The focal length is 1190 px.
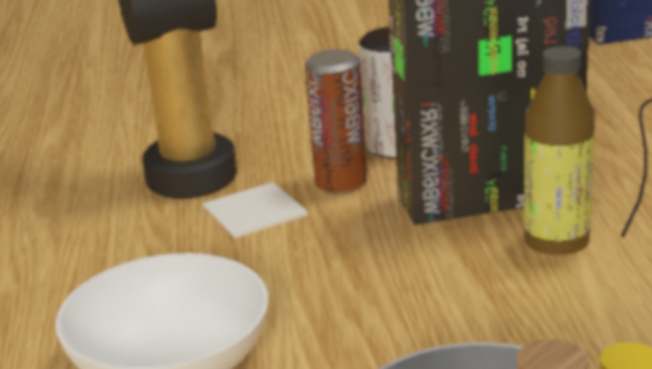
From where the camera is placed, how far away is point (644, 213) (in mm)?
1095

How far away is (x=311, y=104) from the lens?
3.735 feet

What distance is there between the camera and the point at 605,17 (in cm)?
145.7

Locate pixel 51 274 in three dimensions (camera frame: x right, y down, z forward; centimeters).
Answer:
(-25.1, 8.2, 107.5)

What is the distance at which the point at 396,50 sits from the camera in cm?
106.7

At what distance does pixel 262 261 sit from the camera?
42.07 inches

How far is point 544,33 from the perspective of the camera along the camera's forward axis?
104.6cm

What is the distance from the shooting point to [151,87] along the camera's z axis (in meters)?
1.168

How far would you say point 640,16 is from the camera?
1463 millimetres
